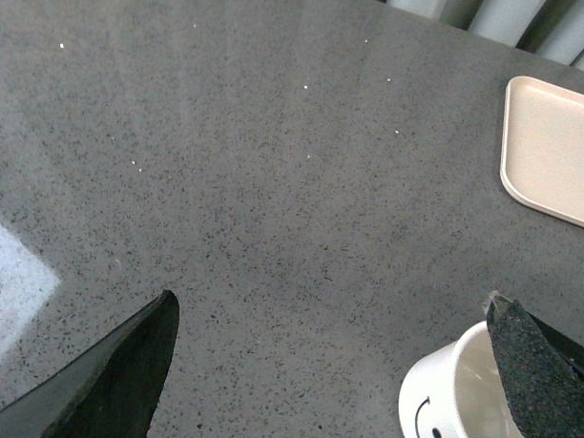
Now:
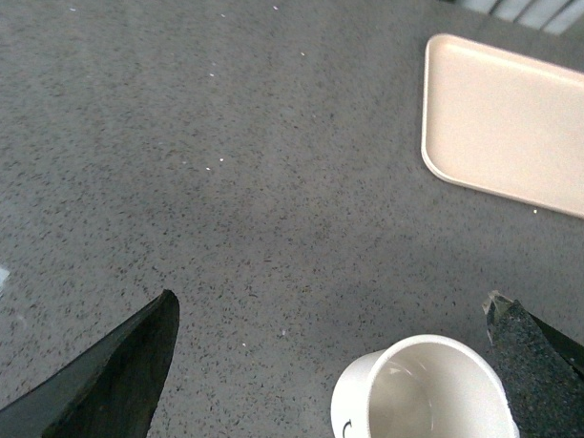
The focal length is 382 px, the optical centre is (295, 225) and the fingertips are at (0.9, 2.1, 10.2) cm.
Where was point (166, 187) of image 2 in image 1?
[256, 172]
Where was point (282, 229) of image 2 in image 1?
[361, 224]
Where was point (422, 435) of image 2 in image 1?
out of view
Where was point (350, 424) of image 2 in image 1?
[428, 401]
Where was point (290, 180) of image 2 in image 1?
[370, 183]
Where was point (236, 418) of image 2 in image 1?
[301, 390]
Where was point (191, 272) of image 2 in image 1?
[271, 248]
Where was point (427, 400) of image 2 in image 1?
[498, 406]
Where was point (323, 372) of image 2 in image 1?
[392, 364]
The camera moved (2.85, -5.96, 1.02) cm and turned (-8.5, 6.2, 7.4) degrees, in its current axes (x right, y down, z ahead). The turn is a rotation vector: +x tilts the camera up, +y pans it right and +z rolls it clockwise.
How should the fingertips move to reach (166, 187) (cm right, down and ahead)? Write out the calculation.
Match in image 1: (256, 172)
Lens distortion: small
With the camera's turn undone = (256, 172) rotated by (8.5, -6.2, -7.4) degrees = (201, 120)
Parallax in y = 120 - 187 = -67 px
Pixels from centre = 120 - 225 = -105 px
Depth = (focal length * move down - pixels from centre * move ahead) / parallax = (382 * (-5.96) - (-105) * 1.02) / (-67) = (-2276.72 - (-107.1)) / (-67) = -2169.62 / (-67) = 32.4 cm
Right of the camera = (x - centre x) * depth / focal length = (166 - 295) * 32.4 / 382 = -10.9 cm
Down from the camera = (y - centre y) * depth / focal length = (187 - 225) * 32.4 / 382 = -3.2 cm
Offset = (right, down, depth) - fingertips = (-10.9, -3.2, 32.4) - (0.9, 2.1, 10.2) = (-11.8, -5.3, 22.2) cm
Is that point where the fingertips would close? no
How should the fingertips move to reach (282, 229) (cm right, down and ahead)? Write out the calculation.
Match in image 1: (361, 224)
Lens distortion: small
With the camera's turn undone = (361, 224) rotated by (8.5, -6.2, -7.4) degrees = (315, 161)
Parallax in y = 161 - 229 = -68 px
Pixels from centre = 161 - 225 = -64 px
Depth = (focal length * move down - pixels from centre * move ahead) / parallax = (382 * (-5.96) - (-64) * 1.02) / (-68) = (-2276.72 - (-65.28)) / (-68) = -2211.44 / (-68) = 32.5 cm
Right of the camera = (x - centre x) * depth / focal length = (282 - 295) * 32.5 / 382 = -1.1 cm
Down from the camera = (y - centre y) * depth / focal length = (229 - 225) * 32.5 / 382 = 0.3 cm
Offset = (right, down, depth) - fingertips = (-1.1, 0.3, 32.5) - (0.9, 2.1, 10.2) = (-2.0, -1.8, 22.3) cm
Is that point where the fingertips would close? no
